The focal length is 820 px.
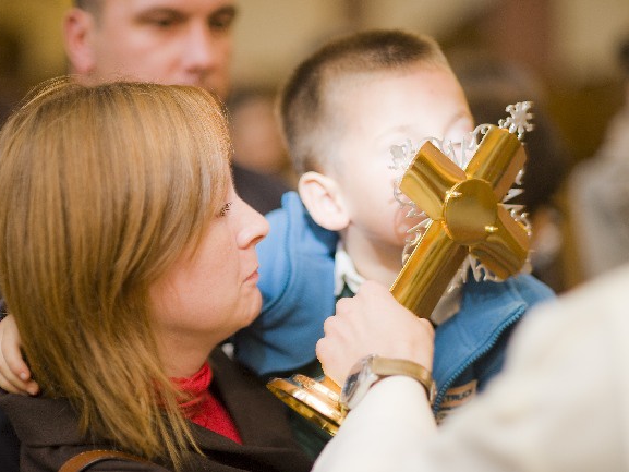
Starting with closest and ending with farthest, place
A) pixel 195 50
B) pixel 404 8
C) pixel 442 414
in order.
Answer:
pixel 442 414
pixel 195 50
pixel 404 8

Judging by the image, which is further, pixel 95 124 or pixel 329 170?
pixel 329 170

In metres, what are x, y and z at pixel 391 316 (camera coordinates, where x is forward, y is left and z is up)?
(1.06, -0.10, -0.10)

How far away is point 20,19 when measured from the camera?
5026mm

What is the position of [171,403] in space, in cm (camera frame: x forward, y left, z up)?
(111, 19, -23)

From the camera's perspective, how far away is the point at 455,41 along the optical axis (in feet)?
17.4

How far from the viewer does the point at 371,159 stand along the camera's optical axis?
1.28 m

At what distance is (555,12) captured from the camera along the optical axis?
5111 millimetres

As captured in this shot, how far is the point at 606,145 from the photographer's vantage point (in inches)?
191

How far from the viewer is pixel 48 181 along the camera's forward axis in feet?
3.43

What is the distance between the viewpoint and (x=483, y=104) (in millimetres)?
1908

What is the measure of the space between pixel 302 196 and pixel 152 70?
57 centimetres

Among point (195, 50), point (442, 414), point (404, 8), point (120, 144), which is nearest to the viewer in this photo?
point (120, 144)

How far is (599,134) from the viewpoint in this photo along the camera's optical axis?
16.7 feet

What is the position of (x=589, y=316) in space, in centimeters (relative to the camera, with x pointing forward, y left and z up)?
(55, -18, -5)

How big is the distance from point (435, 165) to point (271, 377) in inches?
19.2

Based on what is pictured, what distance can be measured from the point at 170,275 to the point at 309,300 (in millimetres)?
294

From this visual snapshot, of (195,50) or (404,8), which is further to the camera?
(404,8)

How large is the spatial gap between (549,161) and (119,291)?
131 centimetres

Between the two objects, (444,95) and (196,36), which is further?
(196,36)

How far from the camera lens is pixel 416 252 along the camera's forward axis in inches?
43.7

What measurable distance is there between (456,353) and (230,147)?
18.3 inches

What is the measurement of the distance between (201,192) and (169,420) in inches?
12.4
